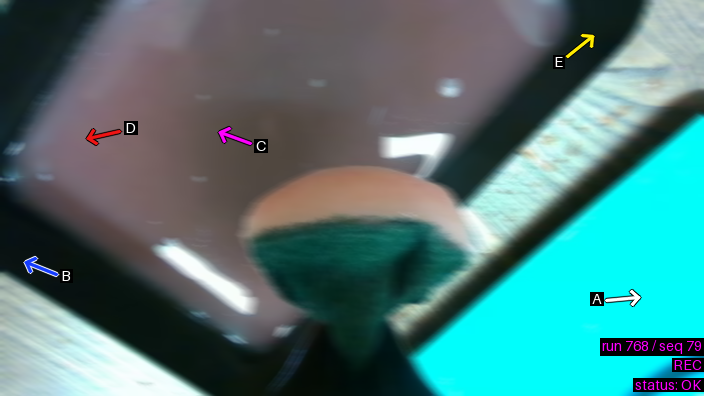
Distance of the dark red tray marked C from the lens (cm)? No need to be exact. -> 18 centimetres
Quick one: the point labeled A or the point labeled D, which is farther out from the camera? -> the point labeled A
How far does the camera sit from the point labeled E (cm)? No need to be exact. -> 16 centimetres
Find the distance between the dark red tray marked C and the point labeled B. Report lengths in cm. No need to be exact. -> 11 centimetres
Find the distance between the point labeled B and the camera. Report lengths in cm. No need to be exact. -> 17 centimetres
